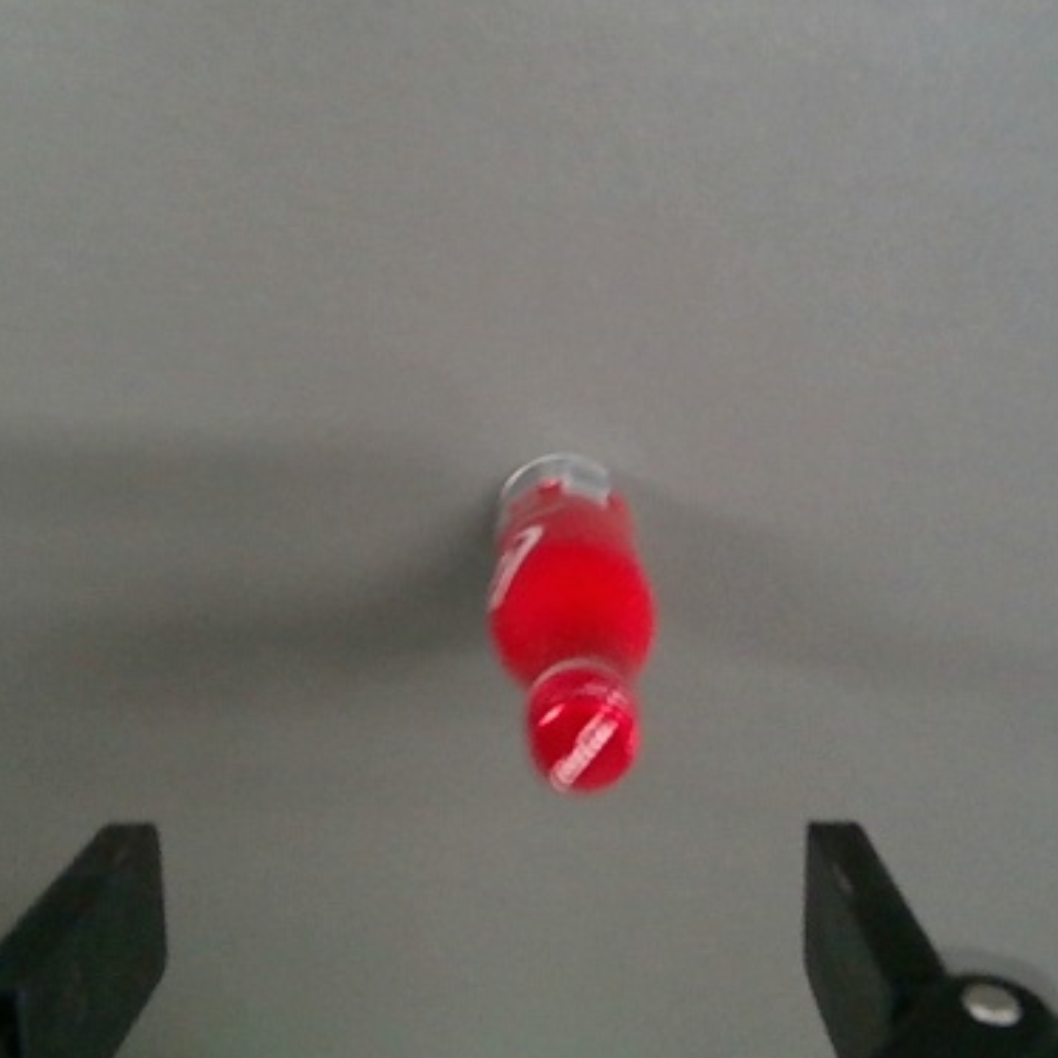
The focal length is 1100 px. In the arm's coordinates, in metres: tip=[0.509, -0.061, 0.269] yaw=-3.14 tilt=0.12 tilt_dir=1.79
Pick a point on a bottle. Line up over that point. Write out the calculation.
Bottle: at (568, 591)
Where the gripper would land: (498, 433)
Error right in the picture ~ 0.021 m
Error up in the picture ~ -0.017 m
Picture right, in the arm's axes = (cos(yaw), sin(yaw)) = (cos(-3.14), sin(-3.14)) = (-1.000, -0.002)
Picture up, in the arm's axes = (-sin(yaw), cos(yaw)) = (0.002, -1.000)
Move = error right * picture right + error up * picture up = 0.021 * (-1.000, -0.002) + (-0.017) * (0.002, -1.000) = (-0.021, 0.017) m
Goal = tip + move = (0.509, -0.061) + (-0.021, 0.017) = (0.488, -0.044) m
Distance to move = sqrt((-0.021)**2 + 0.017**2) = 0.027 m
Already lined up (within 0.02 m)? 0.027 >= 0.02, so no
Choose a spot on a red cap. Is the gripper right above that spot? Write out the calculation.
Red cap: at (580, 704)
Where the gripper would land: (498, 433)
Error right in the picture ~ 0.021 m
Error up in the picture ~ -0.026 m
Picture right, in the arm's axes = (cos(yaw), sin(yaw)) = (cos(-3.14), sin(-3.14)) = (-1.000, -0.002)
Picture up, in the arm's axes = (-sin(yaw), cos(yaw)) = (0.002, -1.000)
Move = error right * picture right + error up * picture up = 0.021 * (-1.000, -0.002) + (-0.026) * (0.002, -1.000) = (-0.021, 0.026) m
Goal = tip + move = (0.509, -0.061) + (-0.021, 0.026) = (0.488, -0.035) m
Distance to move = sqrt((-0.021)**2 + 0.026**2) = 0.033 m
Lined up (within 0.02 m)? 0.033 >= 0.02, so no
